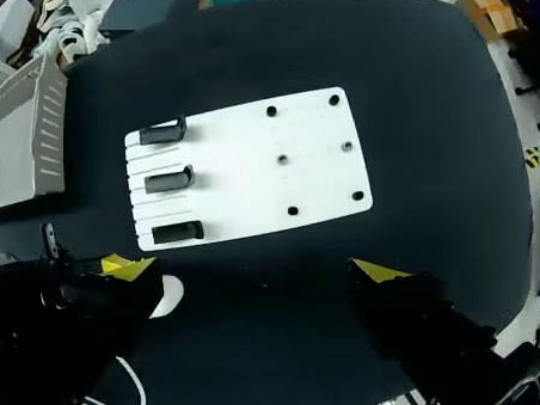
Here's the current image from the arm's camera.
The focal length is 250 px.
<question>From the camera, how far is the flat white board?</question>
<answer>I'd estimate 294mm.</answer>
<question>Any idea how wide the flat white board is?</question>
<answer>158mm or so.</answer>
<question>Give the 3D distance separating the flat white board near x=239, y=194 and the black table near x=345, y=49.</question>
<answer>They're about 251mm apart.</answer>
